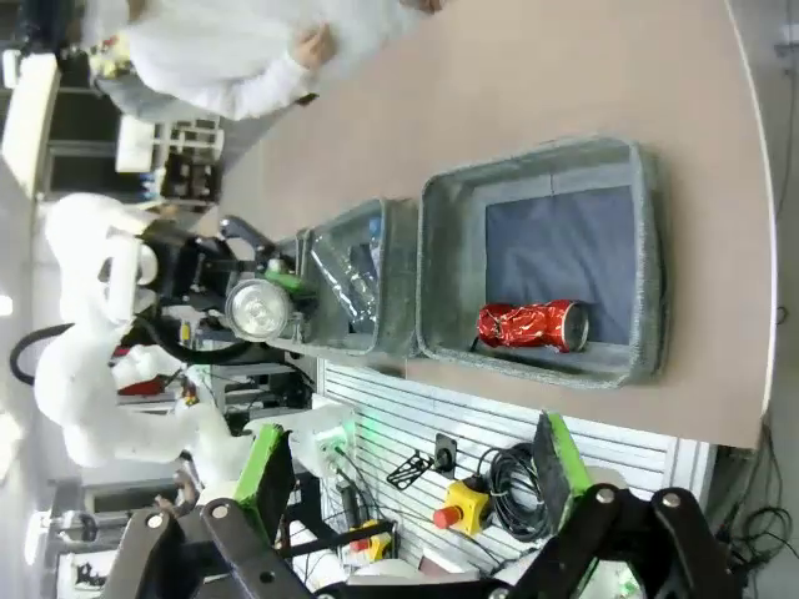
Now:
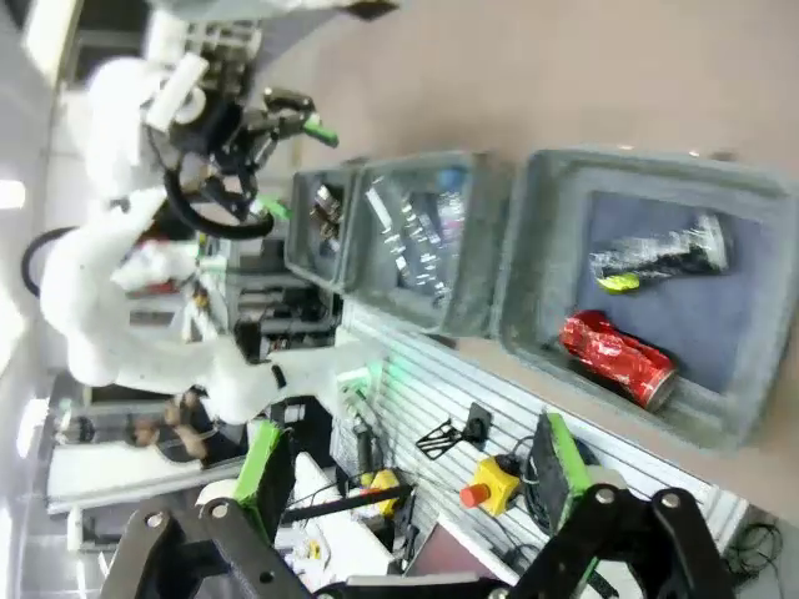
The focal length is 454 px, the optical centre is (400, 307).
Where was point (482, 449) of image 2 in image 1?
[451, 477]
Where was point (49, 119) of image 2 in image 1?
[29, 230]
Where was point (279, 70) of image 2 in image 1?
[241, 170]
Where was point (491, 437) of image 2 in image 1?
[458, 463]
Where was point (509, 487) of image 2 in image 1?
[479, 503]
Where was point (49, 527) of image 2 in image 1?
out of view
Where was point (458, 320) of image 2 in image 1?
[390, 339]
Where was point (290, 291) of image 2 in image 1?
[274, 378]
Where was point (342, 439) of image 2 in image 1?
[331, 502]
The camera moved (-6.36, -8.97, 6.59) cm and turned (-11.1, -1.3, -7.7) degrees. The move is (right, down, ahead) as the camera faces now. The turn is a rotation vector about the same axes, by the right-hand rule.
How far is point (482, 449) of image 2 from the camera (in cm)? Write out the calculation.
In image 1: (451, 477)
Lens distortion: too large to triangulate
Depth by eye ≈ 80.5 cm
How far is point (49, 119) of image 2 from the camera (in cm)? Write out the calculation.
In image 1: (29, 230)
Lens distortion: too large to triangulate
Depth by eye ≈ 406.7 cm
